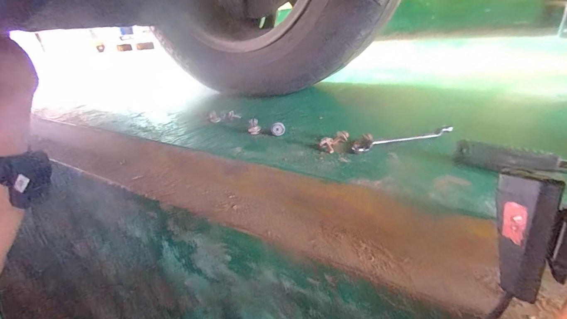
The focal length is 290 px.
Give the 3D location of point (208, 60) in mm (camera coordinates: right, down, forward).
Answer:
(-169, -222, 664)

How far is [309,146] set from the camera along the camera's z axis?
0.398 metres

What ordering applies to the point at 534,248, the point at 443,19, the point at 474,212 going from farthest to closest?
the point at 443,19 > the point at 474,212 > the point at 534,248

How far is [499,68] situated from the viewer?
1237 millimetres

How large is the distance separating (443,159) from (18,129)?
1.643ft

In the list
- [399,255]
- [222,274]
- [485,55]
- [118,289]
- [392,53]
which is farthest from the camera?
[392,53]

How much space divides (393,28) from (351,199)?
1.720 metres

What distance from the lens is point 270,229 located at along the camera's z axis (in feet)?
1.123

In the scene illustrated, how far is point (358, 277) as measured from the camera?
280mm

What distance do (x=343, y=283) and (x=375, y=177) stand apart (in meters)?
0.111

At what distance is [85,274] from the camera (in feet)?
1.921

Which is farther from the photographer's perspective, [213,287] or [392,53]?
[392,53]

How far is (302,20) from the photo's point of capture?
526mm

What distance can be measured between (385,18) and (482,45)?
1.002 meters

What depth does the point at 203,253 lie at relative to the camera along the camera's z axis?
0.418 meters

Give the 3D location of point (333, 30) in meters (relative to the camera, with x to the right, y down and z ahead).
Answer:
(0.087, -0.220, 0.506)

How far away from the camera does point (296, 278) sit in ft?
1.062

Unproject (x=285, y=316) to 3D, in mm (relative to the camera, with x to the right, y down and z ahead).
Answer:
(2, 196, 368)

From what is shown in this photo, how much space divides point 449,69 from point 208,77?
1153 mm

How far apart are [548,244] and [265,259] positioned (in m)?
0.257

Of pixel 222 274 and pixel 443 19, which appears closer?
pixel 222 274

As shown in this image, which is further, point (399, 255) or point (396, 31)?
point (396, 31)

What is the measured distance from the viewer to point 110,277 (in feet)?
1.937
